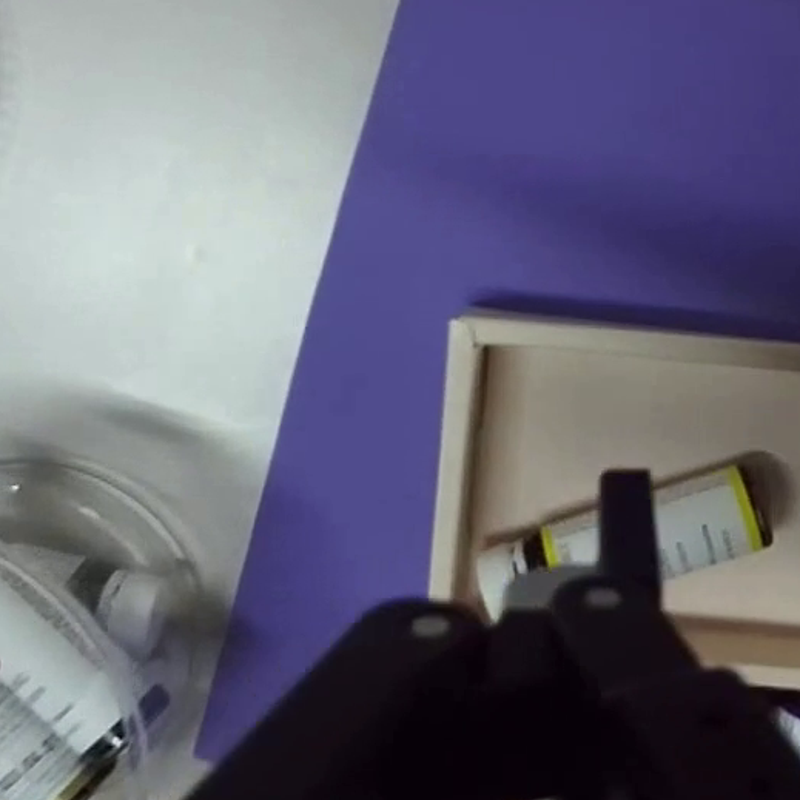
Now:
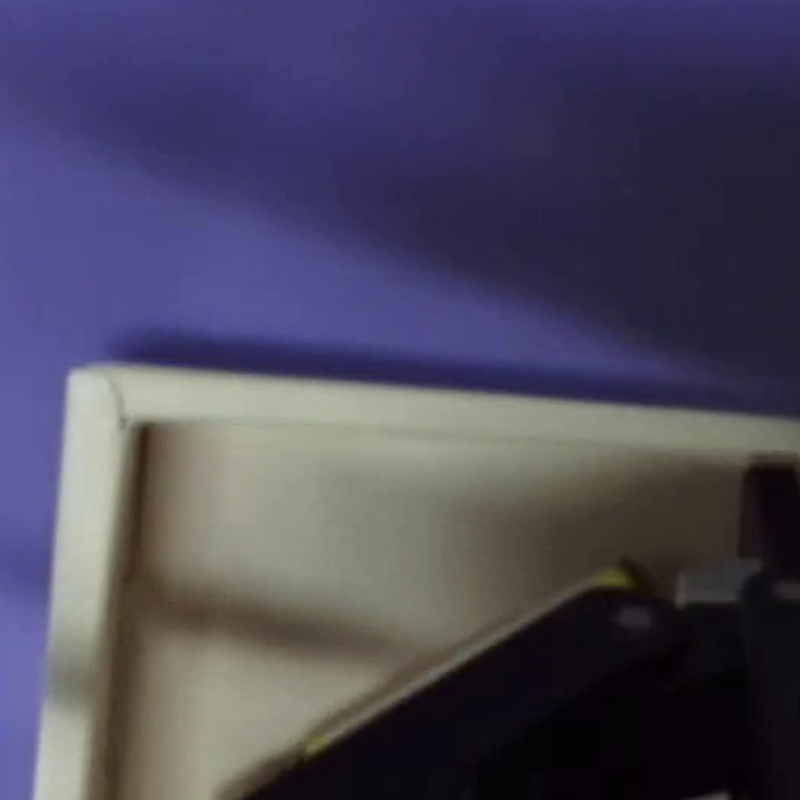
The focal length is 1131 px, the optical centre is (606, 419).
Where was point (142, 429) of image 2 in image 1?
[485, 348]
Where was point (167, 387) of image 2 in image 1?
[498, 327]
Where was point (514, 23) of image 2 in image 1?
[705, 96]
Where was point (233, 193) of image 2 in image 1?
[537, 210]
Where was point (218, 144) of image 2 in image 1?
[529, 182]
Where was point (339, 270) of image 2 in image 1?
[597, 254]
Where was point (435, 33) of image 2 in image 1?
[656, 107]
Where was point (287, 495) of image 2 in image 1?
[566, 386]
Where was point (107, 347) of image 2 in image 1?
[469, 300]
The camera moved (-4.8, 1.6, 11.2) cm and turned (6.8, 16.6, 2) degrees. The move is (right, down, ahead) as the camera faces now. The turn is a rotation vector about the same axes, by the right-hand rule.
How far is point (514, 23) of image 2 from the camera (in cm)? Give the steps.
Match in image 1: (705, 96)
Lens distortion: small
With the camera's turn undone = (705, 96) rotated by (-6.8, -16.6, -2) degrees = (366, 236)
Shift in y = 236 - 23 = 213 px
Pixels from centre = 236 - 419 = -183 px
Depth = (focal length * move down - pixels from centre * move ahead) / shift = (1131 * 1.6 - (-183) * 11.2) / 213 = (1809.6 - (-2049.6)) / 213 = 3859.2 / 213 = 18.1 cm
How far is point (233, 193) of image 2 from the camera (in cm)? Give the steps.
Match in image 1: (537, 210)
Lens distortion: small
With the camera's turn undone = (537, 210) rotated by (-6.8, -16.6, -2) degrees = (190, 347)
Shift in y = 347 - 193 = 154 px
Pixels from centre = 347 - 419 = -72 px
Depth = (focal length * move down - pixels from centre * move ahead) / shift = (1131 * 1.6 - (-72) * 11.2) / 154 = (1809.6 - (-806.4)) / 154 = 2616 / 154 = 17.0 cm
